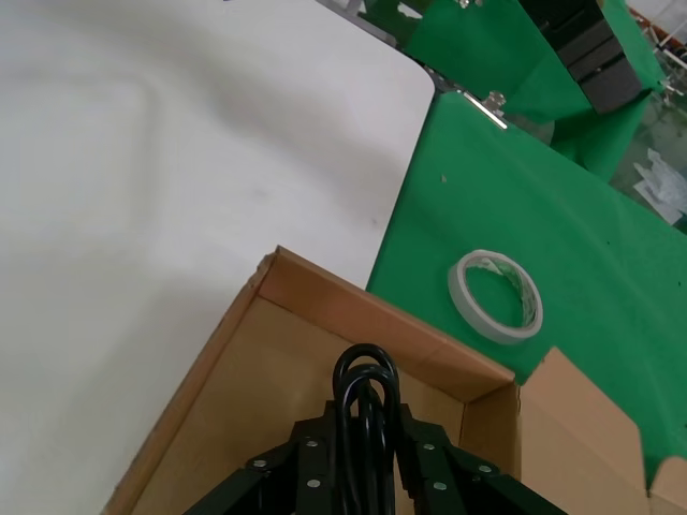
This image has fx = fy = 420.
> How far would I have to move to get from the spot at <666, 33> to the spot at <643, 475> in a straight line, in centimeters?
roughly 646.0 cm
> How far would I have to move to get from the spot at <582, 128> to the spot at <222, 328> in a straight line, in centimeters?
roughly 143.8 cm
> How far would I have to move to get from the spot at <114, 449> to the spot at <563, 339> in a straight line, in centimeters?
roughly 37.7 cm
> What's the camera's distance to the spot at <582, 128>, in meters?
roughly 1.320 m
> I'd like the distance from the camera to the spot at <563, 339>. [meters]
roughly 0.400 m
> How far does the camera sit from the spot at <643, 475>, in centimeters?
roughly 32.6 cm
